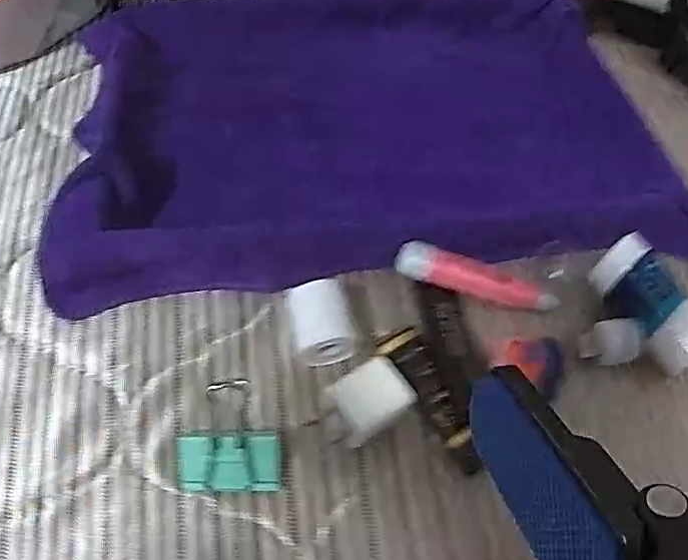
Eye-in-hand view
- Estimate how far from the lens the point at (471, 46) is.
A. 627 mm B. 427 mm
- B.
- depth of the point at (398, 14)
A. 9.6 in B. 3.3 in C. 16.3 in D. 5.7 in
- C.
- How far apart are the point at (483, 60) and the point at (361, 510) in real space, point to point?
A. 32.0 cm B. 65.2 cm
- A.
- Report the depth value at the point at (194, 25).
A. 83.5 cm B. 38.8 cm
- B.
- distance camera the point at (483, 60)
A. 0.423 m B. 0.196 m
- A.
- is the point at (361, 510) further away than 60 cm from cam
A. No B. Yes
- A.
